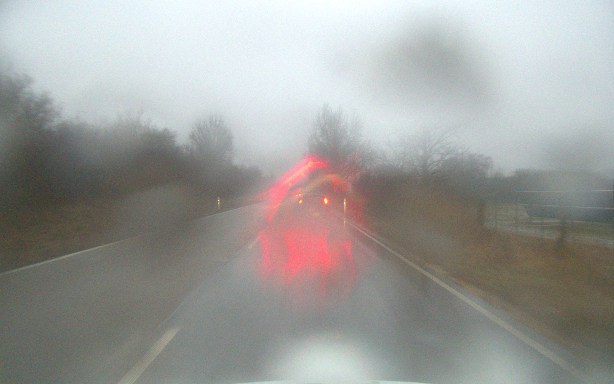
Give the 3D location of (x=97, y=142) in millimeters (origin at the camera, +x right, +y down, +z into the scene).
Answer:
(-11000, -2259, 26440)

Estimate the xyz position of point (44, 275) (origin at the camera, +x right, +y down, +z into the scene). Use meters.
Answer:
(-4.69, 1.45, 9.07)

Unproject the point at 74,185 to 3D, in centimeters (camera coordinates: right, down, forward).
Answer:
(-1016, -12, 2204)

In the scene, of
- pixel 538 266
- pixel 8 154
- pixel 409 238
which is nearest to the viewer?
pixel 538 266

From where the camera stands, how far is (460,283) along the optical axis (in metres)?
9.16

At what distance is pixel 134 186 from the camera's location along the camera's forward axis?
2983 cm

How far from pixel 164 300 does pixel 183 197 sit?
34633mm

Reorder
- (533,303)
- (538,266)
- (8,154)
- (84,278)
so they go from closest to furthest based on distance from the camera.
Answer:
(533,303) < (84,278) < (538,266) < (8,154)

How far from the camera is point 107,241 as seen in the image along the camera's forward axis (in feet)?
49.6

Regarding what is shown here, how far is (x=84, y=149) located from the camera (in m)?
23.9

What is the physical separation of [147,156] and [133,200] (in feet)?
15.5

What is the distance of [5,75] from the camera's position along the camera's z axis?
1978cm

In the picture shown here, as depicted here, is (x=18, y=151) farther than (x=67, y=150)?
No

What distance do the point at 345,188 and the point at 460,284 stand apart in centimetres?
2911

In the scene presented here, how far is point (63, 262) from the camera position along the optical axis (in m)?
10.9

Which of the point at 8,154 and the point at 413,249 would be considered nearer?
the point at 413,249

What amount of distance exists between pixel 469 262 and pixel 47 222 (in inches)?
559

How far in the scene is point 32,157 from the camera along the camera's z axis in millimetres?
19360

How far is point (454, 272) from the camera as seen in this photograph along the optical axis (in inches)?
411

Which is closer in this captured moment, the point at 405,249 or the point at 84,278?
the point at 84,278

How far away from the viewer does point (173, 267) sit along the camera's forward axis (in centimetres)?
1020

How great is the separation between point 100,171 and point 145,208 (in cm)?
493

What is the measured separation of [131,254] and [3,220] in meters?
6.44
